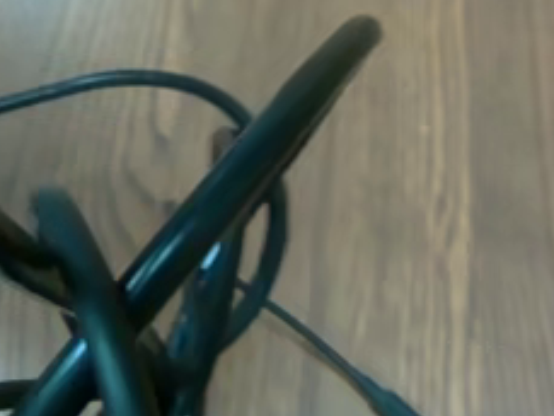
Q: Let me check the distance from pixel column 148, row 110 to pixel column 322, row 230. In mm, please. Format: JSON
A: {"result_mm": 122}
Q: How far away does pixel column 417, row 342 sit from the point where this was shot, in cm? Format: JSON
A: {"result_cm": 38.4}
